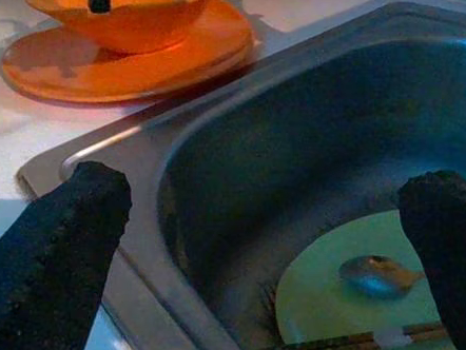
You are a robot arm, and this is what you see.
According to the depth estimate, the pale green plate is 0.338m from the camera.
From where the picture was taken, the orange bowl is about 0.311m away.
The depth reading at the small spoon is 0.354m.
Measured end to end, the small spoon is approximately 0.057m.
